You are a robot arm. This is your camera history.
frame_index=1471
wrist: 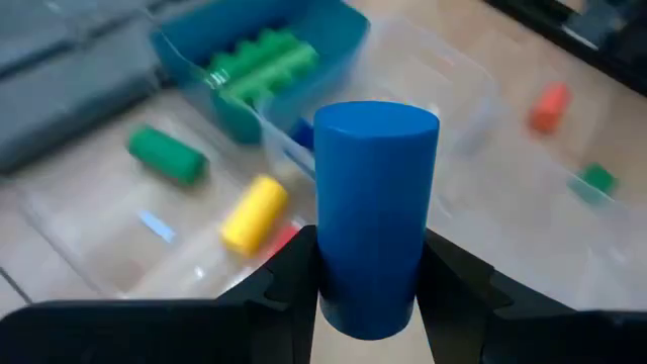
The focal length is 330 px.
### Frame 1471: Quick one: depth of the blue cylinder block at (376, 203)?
74 millimetres.

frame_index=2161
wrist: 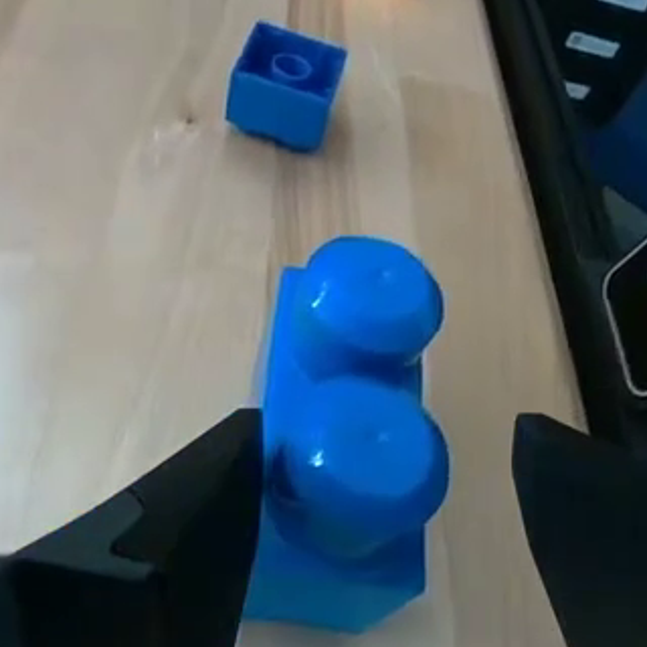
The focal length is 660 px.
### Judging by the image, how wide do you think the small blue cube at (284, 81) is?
33 millimetres.

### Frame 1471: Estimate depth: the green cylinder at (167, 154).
275 millimetres.

